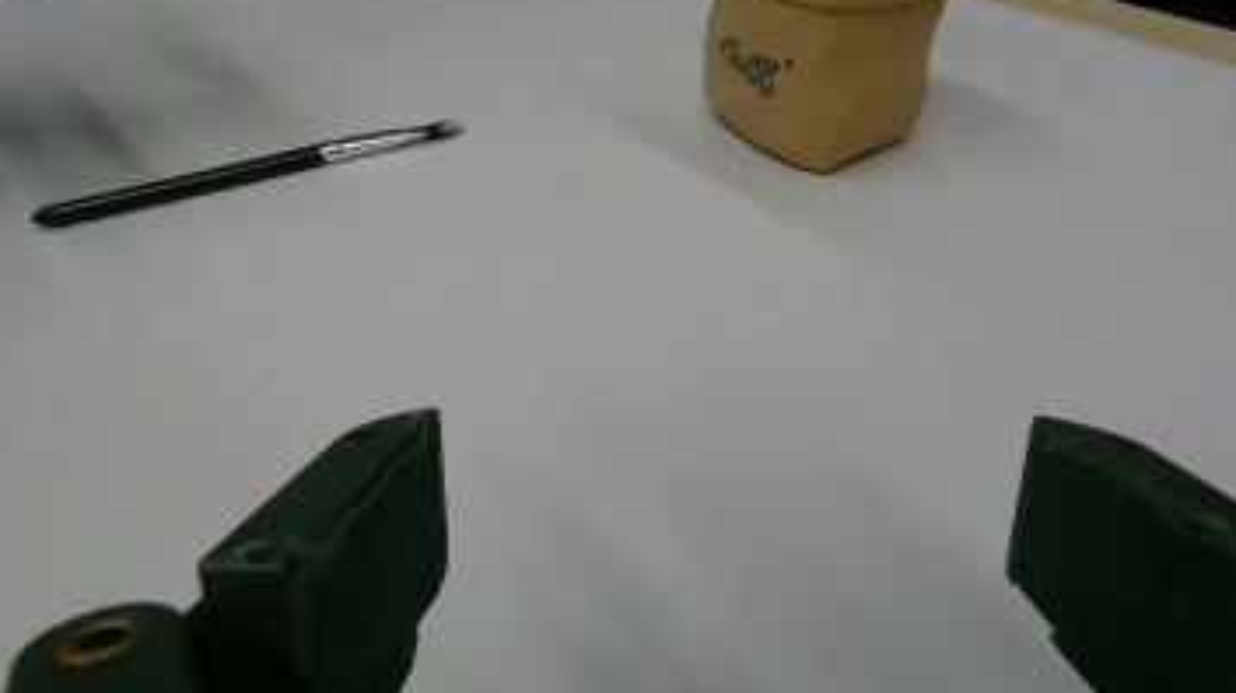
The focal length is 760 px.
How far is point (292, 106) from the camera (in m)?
0.333
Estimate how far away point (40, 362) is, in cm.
22.9
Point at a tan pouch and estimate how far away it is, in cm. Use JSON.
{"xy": [817, 40], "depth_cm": 24.4}
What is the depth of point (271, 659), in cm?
6.5
